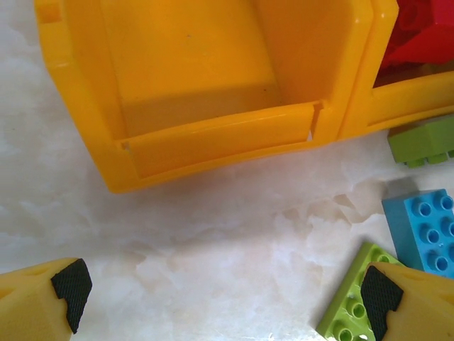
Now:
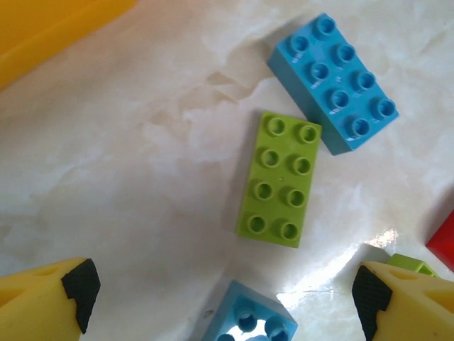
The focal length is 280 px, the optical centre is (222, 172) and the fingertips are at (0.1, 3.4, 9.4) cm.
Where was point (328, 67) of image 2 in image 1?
[439, 235]
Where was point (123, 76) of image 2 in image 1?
[276, 170]
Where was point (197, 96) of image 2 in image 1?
[323, 208]
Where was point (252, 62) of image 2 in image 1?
[371, 197]
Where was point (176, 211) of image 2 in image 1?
[278, 294]
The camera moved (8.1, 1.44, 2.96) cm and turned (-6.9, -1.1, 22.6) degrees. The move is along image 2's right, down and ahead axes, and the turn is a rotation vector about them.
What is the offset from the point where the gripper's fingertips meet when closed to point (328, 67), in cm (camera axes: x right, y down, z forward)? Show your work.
In image 1: (439, 235)
Lens distortion: small
Corrected for the turn = (439, 235) rotated by (6.9, 1.1, -22.6) degrees = (448, 112)
Parallax in x = 448 − 328 = 120 px
Pixels from centre = 448 − 222 = 226 px
Depth = (focal length × move right − pixels from centre × move ahead) ÷ parallax = (280 × 8.1 − 226 × 2.96) ÷ 120 = (2268 − 668.96) ÷ 120 = 1599.04 ÷ 120 = 13.3 cm
Right of the camera = (x − centre x) × depth ÷ focal length = (328 − 222) × 13.3 ÷ 280 = 5.0 cm
Down from the camera = (y − centre y) × depth ÷ focal length = (67 − 172) × 13.3 ÷ 280 = -5.0 cm
Offset = (right, down, depth) − fingertips = (5.0, -5.0, 13.3) − (0.1, 3.4, 9.4) = (4.9, -8.4, 3.9) cm
Is that point where the fingertips would close? no
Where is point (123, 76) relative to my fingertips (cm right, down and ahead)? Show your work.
In image 1: (276, 170)
Lens distortion: small
Corrected for the turn = (276, 170) rotated by (6.9, 1.1, -22.6) degrees = (271, 115)
Parallax in x = 271 − 123 = 148 px
Pixels from centre = 271 − 222 = 49 px
Depth = (focal length × move right − pixels from centre × move ahead) ÷ parallax = (280 × 8.1 − 49 × 2.96) ÷ 148 = (2268 − 145.04) ÷ 148 = 2122.96 ÷ 148 = 14.3 cm
Right of the camera = (x − centre x) × depth ÷ focal length = (123 − 222) × 14.3 ÷ 280 = -5.1 cm
Down from the camera = (y − centre y) × depth ÷ focal length = (76 − 172) × 14.3 ÷ 280 = -4.9 cm
Offset = (right, down, depth) − fingertips = (-5.1, -4.9, 14.3) − (0.1, 3.4, 9.4) = (-5.2, -8.3, 4.9) cm
Is that point where the fingertips would close? no
